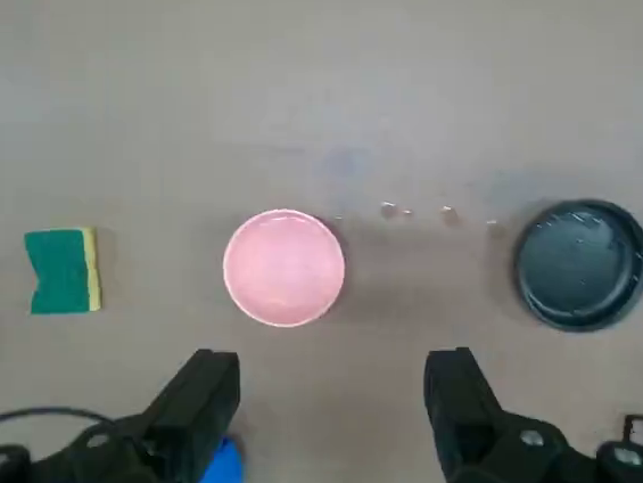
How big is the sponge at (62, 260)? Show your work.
Physical size: about 10.7 cm
Opposite edges: (59, 228), (67, 313)
Size in pixels = sqrt((67 - 59)^2 + (313 - 228)^2) = 85 px
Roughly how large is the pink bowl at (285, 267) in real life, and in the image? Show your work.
Physical size: about 14.0 cm
Opposite edges: (223, 268), (345, 268)
Size in pixels = 345 - 223 = 122 px
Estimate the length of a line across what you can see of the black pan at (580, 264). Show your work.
Physical size: about 14.8 cm
Opposite edges: (593, 199), (631, 310)
Size in pixels = sqrt((631 - 593)^2 + (310 - 199)^2) = 117 px
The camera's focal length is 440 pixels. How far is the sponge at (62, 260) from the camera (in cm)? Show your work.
Depth = focal length * physical size / size in pixels = 440 * 10.7 / 85 = 55.4 cm
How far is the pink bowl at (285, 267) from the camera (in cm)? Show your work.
Depth = focal length * physical size / size in pixels = 440 * 14.0 / 122 = 50.5 cm
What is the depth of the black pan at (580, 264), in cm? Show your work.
Depth = focal length * physical size / size in pixels = 440 * 14.8 / 117 = 55.7 cm
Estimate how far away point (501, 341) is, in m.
0.564
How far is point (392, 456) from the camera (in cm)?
58.1
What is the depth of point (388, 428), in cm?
57.7
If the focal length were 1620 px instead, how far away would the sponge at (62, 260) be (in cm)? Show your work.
Depth = focal length * physical size / size in pixels = 1620 * 10.7 / 85 = 203.9 cm
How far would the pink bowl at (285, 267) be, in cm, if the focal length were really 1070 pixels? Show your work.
Depth = focal length * physical size / size in pixels = 1070 * 14.0 / 122 = 122.8 cm
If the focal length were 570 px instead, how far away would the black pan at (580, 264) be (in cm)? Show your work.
Depth = focal length * physical size / size in pixels = 570 * 14.8 / 117 = 72.1 cm
